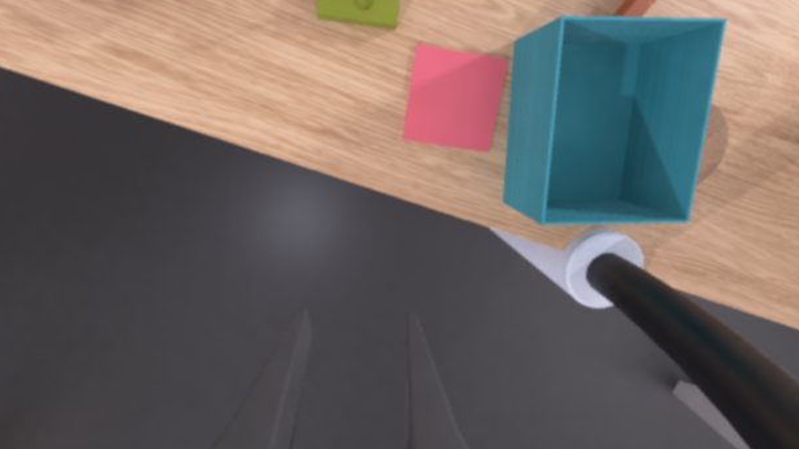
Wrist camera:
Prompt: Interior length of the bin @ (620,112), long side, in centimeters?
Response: 16.1 centimetres.

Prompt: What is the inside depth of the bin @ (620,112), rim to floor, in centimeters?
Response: 9.5 centimetres.

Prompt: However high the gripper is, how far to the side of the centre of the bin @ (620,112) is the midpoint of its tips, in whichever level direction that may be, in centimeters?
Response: 23.0 centimetres.

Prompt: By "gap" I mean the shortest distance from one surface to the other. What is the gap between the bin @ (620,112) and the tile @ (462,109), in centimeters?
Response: 0.6 centimetres.

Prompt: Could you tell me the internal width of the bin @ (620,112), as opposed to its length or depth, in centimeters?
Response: 12.9 centimetres.

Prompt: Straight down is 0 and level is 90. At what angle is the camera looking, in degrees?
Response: 16 degrees.

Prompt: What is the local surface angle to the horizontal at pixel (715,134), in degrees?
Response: 0 degrees.

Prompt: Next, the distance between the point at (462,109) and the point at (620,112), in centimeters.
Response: 16.9 centimetres.

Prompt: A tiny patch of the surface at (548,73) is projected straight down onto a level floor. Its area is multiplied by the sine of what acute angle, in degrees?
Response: 0 degrees.

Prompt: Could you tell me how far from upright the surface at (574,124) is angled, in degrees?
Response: 90 degrees.

